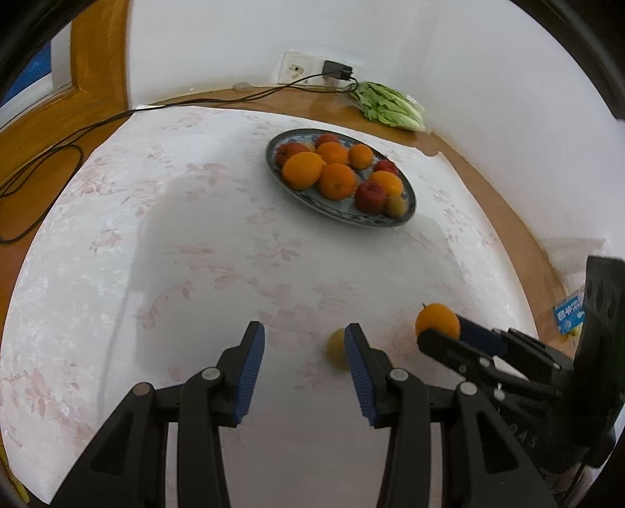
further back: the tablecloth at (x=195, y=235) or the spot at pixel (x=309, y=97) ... spot at pixel (x=309, y=97)
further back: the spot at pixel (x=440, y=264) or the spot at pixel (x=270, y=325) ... spot at pixel (x=440, y=264)
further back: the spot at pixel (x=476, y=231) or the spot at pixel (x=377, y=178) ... spot at pixel (x=476, y=231)
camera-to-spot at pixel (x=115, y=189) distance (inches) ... 6.8
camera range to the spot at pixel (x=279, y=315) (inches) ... 6.1
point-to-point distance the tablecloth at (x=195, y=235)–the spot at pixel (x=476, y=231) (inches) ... 14.2
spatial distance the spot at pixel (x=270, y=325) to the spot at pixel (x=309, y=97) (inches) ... 19.7
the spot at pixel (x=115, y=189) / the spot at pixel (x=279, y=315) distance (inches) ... 7.9
